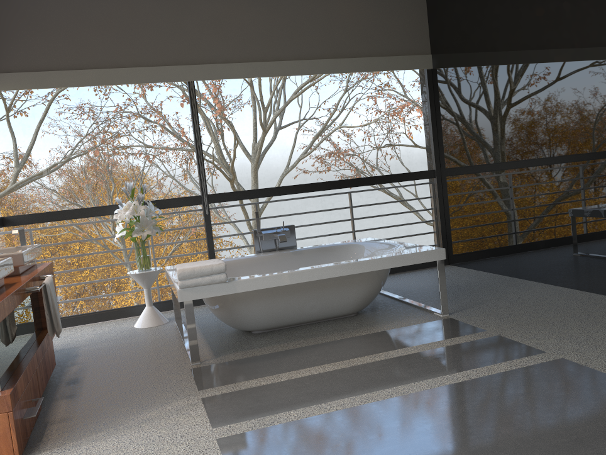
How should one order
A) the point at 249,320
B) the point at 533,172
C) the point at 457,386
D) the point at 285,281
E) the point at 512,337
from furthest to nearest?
the point at 533,172 > the point at 249,320 > the point at 285,281 > the point at 512,337 > the point at 457,386

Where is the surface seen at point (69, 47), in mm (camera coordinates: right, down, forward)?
(-2117, -1629, 5025)

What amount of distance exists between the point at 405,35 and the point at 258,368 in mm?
4154

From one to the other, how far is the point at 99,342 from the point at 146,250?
0.87 meters

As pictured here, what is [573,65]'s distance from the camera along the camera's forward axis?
4.26 meters

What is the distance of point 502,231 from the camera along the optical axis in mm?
5324

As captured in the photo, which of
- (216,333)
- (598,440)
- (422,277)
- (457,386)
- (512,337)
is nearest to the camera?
(598,440)

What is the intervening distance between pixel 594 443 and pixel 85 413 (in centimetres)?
242

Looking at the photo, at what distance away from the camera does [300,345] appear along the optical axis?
3.78m

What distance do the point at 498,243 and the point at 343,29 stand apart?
2.68 meters

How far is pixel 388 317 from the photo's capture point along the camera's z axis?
14.1ft

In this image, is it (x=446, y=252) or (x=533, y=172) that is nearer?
(x=533, y=172)

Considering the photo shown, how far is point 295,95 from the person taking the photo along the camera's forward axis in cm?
1824

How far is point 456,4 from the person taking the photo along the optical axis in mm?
5566

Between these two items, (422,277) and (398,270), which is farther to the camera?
(398,270)

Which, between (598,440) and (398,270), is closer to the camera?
(598,440)

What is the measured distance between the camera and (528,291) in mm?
4638

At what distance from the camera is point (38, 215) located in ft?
16.5

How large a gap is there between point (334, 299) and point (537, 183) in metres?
2.08

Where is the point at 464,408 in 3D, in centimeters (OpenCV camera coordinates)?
(73, 82, 254)

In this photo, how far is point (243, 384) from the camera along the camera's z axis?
315 cm

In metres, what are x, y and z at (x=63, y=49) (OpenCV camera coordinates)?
(-2.17, -1.61, 5.01)

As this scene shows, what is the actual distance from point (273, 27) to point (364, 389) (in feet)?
13.0
